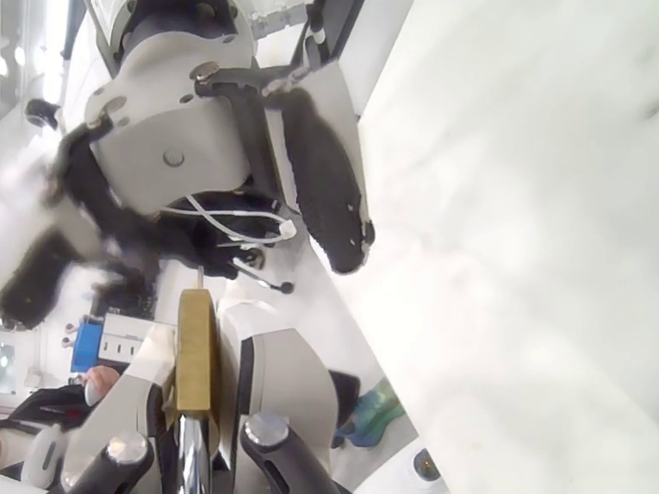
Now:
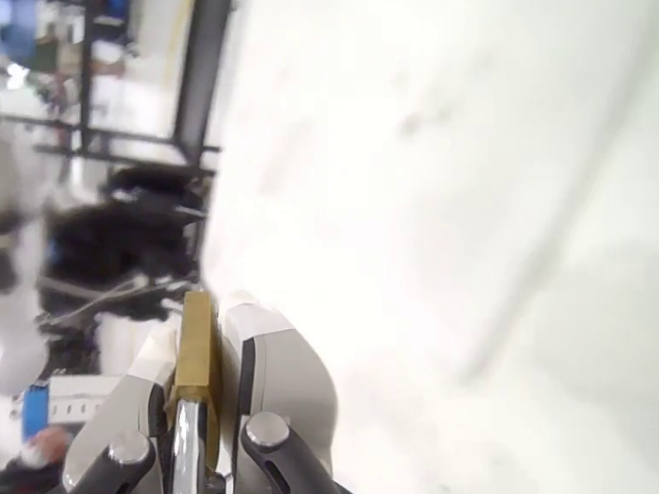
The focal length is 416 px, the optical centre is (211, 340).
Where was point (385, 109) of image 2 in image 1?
[613, 89]
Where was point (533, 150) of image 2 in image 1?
out of view
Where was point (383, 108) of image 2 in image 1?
[611, 87]
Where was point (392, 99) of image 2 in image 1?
[625, 79]
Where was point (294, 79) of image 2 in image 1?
[484, 37]
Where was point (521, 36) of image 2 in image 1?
out of view
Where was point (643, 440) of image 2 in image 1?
out of view
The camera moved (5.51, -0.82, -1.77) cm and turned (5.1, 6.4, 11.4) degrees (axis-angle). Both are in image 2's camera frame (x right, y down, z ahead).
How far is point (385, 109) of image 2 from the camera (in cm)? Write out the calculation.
Match in image 1: (613, 89)
Lens distortion: too large to triangulate
Depth ≈ 26.4 cm
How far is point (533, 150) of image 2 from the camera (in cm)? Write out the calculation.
Match in image 1: out of view, so can't triangulate
Depth ≈ 17.9 cm
